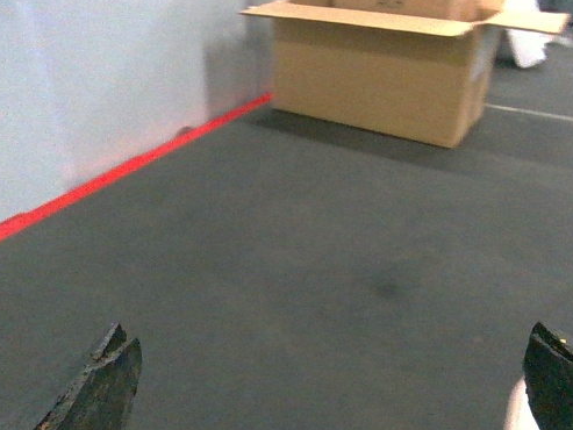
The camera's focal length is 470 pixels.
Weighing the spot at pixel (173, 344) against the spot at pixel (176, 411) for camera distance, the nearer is the spot at pixel (176, 411).
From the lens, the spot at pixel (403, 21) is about 90.4 cm away.
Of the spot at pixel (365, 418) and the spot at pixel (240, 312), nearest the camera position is the spot at pixel (365, 418).
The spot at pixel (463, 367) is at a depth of 49.7 cm.
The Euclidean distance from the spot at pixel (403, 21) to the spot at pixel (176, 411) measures 79.3 cm.
